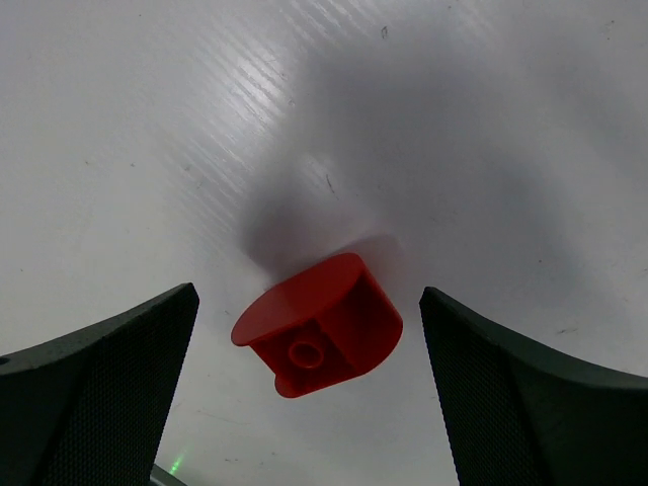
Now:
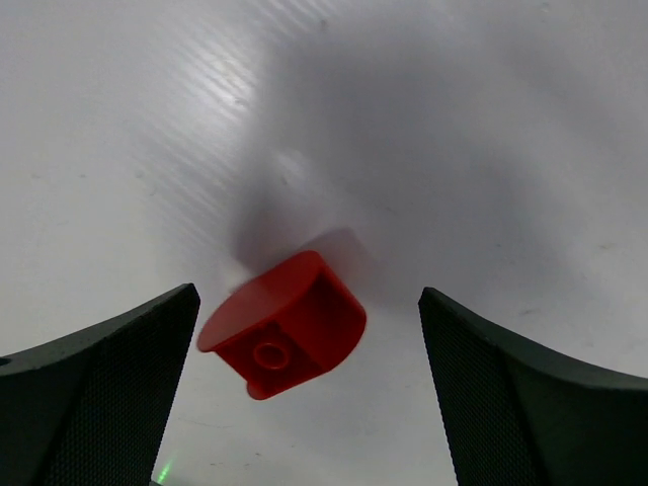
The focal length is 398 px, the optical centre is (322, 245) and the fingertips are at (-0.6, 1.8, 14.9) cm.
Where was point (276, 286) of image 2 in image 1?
[316, 285]
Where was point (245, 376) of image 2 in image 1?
[277, 373]
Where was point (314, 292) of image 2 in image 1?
[354, 293]
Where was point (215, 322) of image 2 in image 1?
[250, 317]
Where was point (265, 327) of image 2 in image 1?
[304, 325]
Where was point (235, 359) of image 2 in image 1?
[269, 356]
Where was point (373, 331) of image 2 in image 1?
[405, 338]
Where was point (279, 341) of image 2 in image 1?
[316, 341]
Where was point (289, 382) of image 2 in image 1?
[321, 382]
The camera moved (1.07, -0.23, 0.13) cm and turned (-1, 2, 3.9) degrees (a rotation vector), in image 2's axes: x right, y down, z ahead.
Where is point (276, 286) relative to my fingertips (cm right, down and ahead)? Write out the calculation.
Match in image 1: (316, 285)
Lens distortion: small
With the camera's turn undone = (316, 285) rotated by (1, -2, -3.9) degrees = (305, 279)
Shift in x = 305 - 276 = 29 px
Pixels from centre = 305 - 322 = -17 px
Depth = (focal length * move right - pixels from centre * move ahead) / shift = (398 * 1.07 - (-17) * 0.13) / 29 = (425.86 - (-2.21)) / 29 = 428.07 / 29 = 14.8 cm
Right of the camera = (x - centre x) * depth / focal length = (276 - 322) * 14.8 / 398 = -1.7 cm
Down from the camera = (y - centre y) * depth / focal length = (286 - 245) * 14.8 / 398 = 1.5 cm
Offset = (right, down, depth) - fingertips = (-1.7, 1.5, 14.8) - (-0.6, 1.8, 14.9) = (-1.1, -0.3, -0.1) cm
Would closing now pinch that exact spot? yes
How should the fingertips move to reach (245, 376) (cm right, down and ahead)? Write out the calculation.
Match in image 1: (277, 373)
Lens distortion: small
With the camera's turn undone = (277, 373) rotated by (1, -2, -3.9) degrees = (272, 369)
Shift in x = 272 - 245 = 27 px
Pixels from centre = 272 - 322 = -50 px
Depth = (focal length * move right - pixels from centre * move ahead) / shift = (398 * 1.07 - (-50) * 0.13) / 27 = (425.86 - (-6.5)) / 27 = 432.36 / 27 = 16.0 cm
Right of the camera = (x - centre x) * depth / focal length = (245 - 322) * 16.0 / 398 = -3.1 cm
Down from the camera = (y - centre y) * depth / focal length = (376 - 245) * 16.0 / 398 = 5.3 cm
Offset = (right, down, depth) - fingertips = (-3.1, 5.3, 16.0) - (-0.6, 1.8, 14.9) = (-2.5, 3.5, 1.1) cm
Would closing now pinch that exact spot? no
